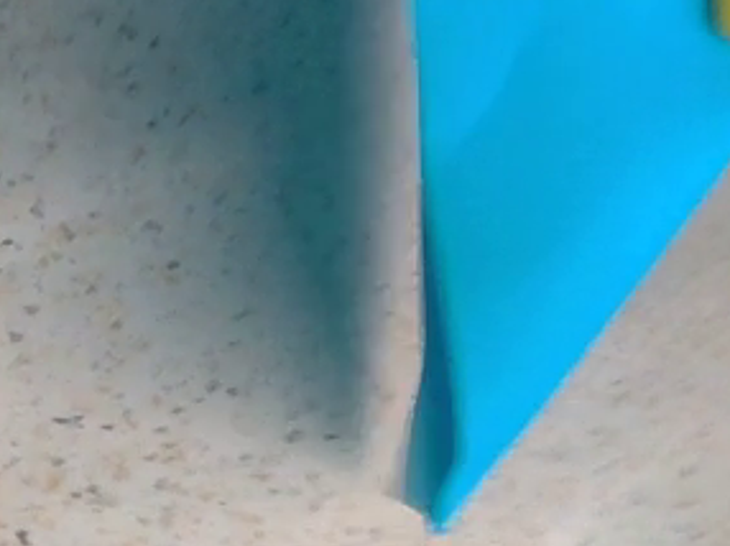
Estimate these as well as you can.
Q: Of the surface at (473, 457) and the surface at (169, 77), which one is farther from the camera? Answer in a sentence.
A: It's the surface at (169, 77).
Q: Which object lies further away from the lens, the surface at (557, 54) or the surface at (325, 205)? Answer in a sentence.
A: It's the surface at (325, 205).
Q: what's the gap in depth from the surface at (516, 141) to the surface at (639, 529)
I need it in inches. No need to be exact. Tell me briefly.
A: About 7in.
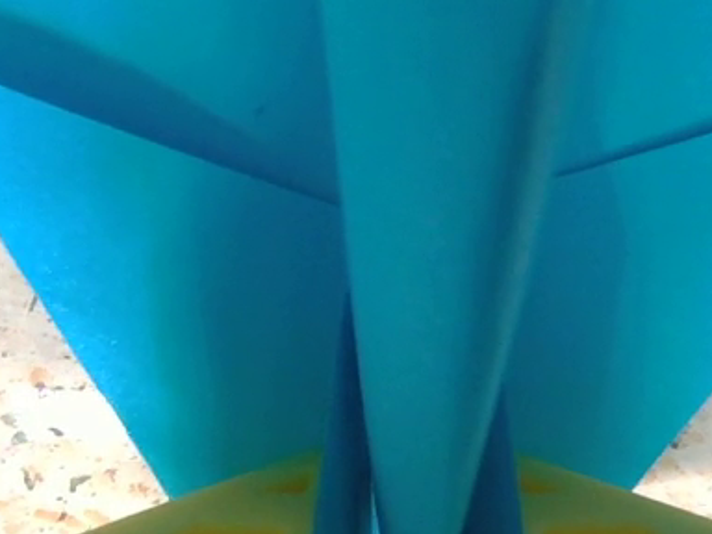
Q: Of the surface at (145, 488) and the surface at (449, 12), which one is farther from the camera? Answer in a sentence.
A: It's the surface at (145, 488).
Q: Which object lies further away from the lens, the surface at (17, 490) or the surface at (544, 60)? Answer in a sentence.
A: It's the surface at (17, 490).
